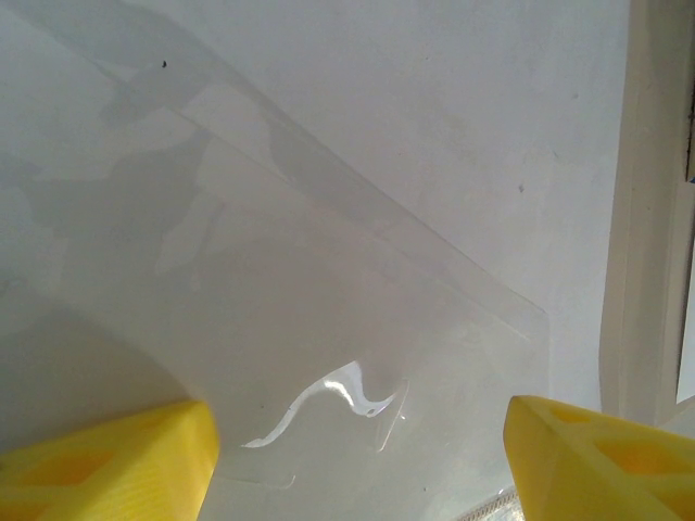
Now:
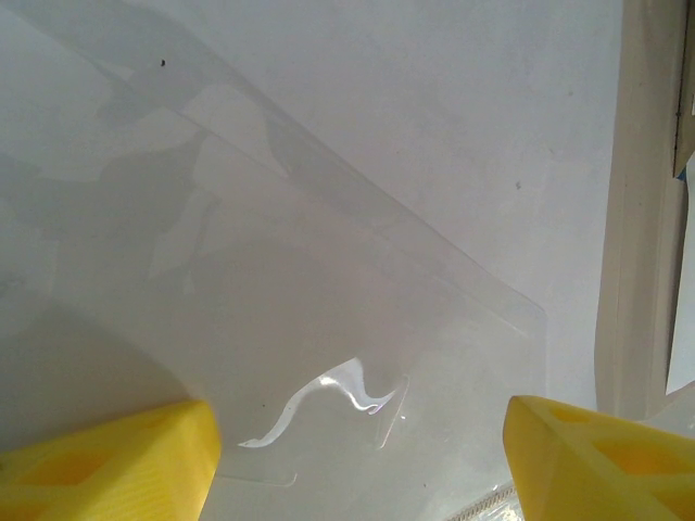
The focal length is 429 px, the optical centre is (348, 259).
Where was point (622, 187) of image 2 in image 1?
[629, 190]
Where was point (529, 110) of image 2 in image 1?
[532, 112]
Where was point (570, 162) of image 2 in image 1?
[575, 165]
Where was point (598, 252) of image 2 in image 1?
[604, 256]
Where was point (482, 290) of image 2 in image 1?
[484, 293]
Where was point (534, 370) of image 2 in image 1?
[538, 375]
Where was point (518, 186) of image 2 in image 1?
[521, 188]
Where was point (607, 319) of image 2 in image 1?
[613, 324]
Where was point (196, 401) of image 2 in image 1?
on the gripper
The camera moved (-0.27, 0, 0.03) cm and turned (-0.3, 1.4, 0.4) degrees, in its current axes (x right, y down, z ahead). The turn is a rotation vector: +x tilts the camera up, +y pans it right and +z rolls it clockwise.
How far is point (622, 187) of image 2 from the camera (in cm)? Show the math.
In image 1: (629, 190)
Lens distortion: small
With the camera's turn undone = (629, 190) rotated by (0.3, -1.4, -0.4) degrees = (614, 187)
Parallax in x = 614 − 622 = -8 px, too small to triangulate
Estimated depth ≈ 16.1 cm
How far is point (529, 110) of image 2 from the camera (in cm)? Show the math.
In image 1: (532, 112)
Lens distortion: small
With the camera's turn undone = (532, 112) rotated by (0.3, -1.4, -0.4) degrees = (519, 110)
Parallax in x = 519 − 529 = -10 px
Pixels from centre = 519 − 348 = 171 px
Depth = (focal length × move right − pixels from centre × move ahead) / parallax = (429 × (-0.27) − 171 × 0.03) / (-10) = (-115.83 − 5.13) / (-10) = -120.96 / (-10) = 12.1 cm
